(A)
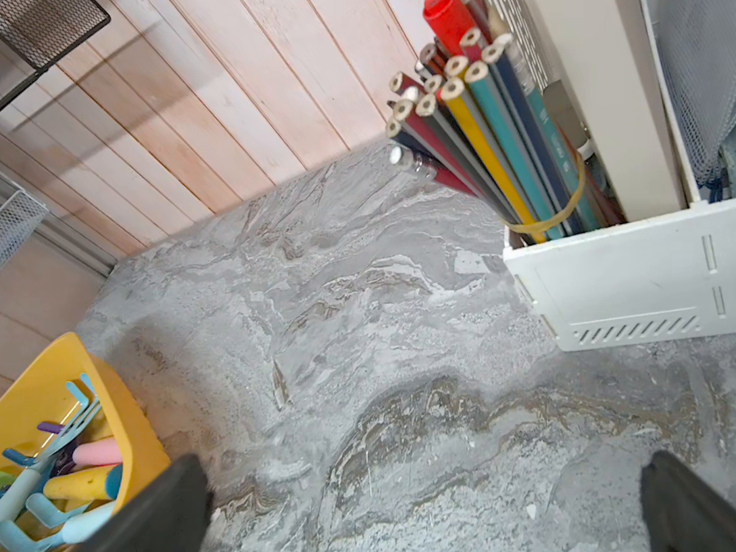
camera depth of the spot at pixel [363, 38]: 19 inches
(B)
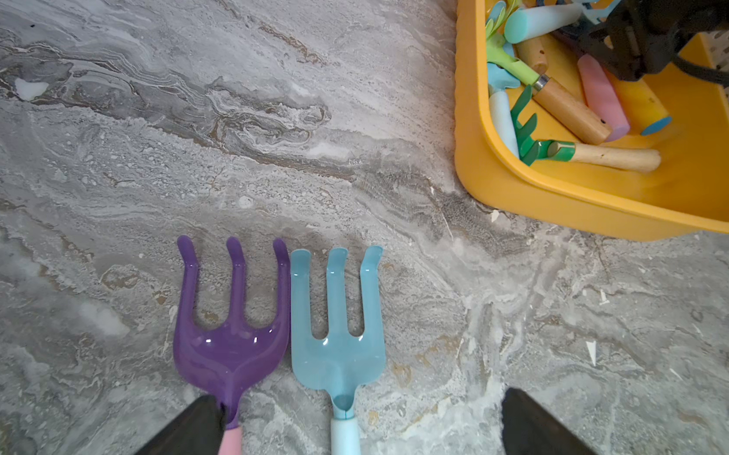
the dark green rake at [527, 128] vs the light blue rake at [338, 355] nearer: the light blue rake
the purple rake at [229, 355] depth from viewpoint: 7 inches
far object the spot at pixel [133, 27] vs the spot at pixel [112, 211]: the spot at pixel [133, 27]
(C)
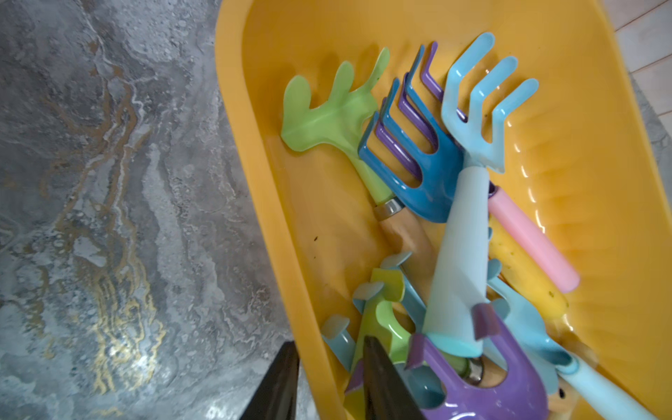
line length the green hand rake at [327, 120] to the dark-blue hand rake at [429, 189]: 3 inches
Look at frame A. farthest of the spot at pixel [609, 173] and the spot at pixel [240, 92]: the spot at pixel [240, 92]
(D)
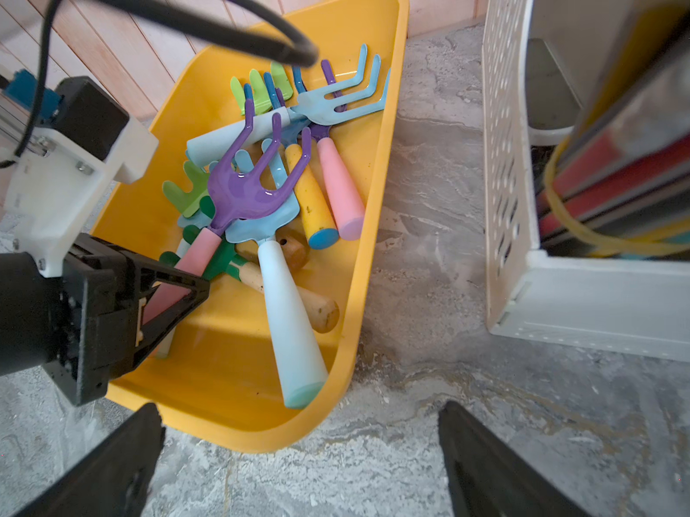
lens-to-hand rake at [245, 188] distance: 9 inches
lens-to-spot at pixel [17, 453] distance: 9 inches
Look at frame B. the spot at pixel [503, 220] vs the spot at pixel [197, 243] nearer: the spot at pixel [197, 243]
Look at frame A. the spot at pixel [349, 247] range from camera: 18 inches
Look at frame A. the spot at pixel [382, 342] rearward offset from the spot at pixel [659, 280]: 7 inches
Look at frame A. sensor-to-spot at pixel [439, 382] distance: 12 inches
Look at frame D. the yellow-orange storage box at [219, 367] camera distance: 9 inches
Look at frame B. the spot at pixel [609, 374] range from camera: 9 inches
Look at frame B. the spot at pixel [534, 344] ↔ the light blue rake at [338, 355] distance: 6 inches
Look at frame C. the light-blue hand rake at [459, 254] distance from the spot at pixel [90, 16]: 9 inches
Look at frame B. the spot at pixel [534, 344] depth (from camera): 9 inches
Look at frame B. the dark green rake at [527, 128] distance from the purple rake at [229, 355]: 12 inches
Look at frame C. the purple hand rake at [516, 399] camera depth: 4 inches
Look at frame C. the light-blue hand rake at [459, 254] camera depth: 5 inches
